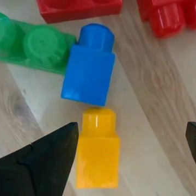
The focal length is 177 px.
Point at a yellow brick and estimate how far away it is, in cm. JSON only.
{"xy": [98, 147], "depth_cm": 12.5}
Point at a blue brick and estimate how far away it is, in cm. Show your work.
Pixel: (88, 65)
Endpoints: (82, 101), (99, 24)
Span in pixels = √((99 − 82)² + (101 − 24)²) = 79 px
Real span ≈ 5.7 cm
Distance from the camera = focal length × real span / span in pixels = 177 × 5.7 / 79 = 12.8 cm
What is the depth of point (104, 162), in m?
0.12
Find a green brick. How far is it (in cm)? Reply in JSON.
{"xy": [20, 40], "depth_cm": 11.6}
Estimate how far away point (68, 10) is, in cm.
12.6
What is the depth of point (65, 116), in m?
0.15
